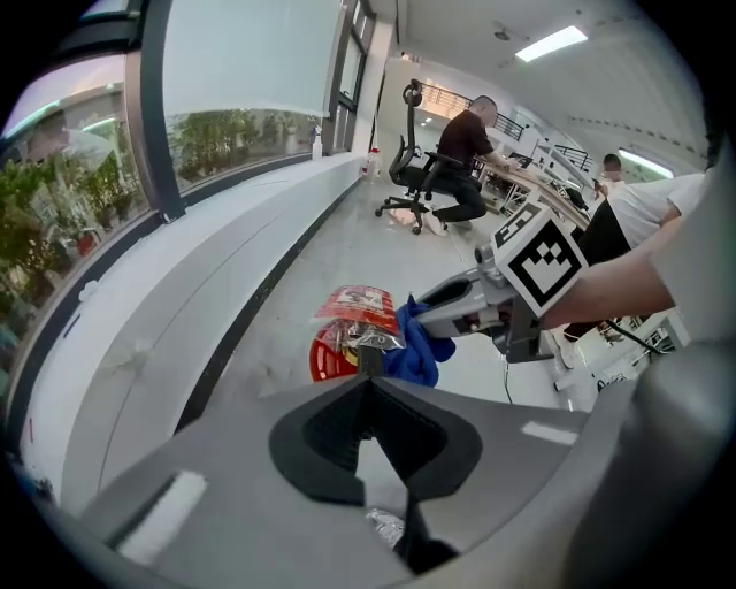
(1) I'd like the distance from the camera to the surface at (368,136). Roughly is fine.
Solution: 197 cm
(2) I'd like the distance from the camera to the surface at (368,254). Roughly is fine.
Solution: 105 cm
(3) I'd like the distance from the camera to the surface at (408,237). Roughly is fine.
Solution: 131 cm
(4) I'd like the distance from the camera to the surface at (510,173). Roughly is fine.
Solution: 100 cm
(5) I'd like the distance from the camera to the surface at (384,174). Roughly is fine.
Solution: 219 cm
